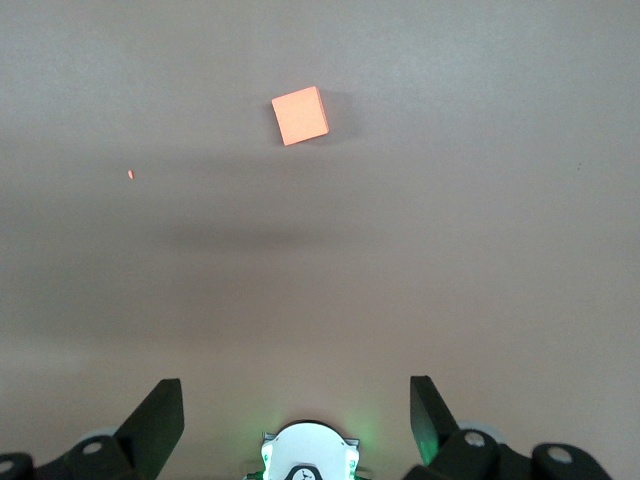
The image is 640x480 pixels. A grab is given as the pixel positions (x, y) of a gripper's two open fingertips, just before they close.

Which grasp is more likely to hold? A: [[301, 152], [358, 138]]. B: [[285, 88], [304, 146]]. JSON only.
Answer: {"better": "B", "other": "misses"}

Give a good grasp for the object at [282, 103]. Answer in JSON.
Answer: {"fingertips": [[275, 124], [331, 107]]}

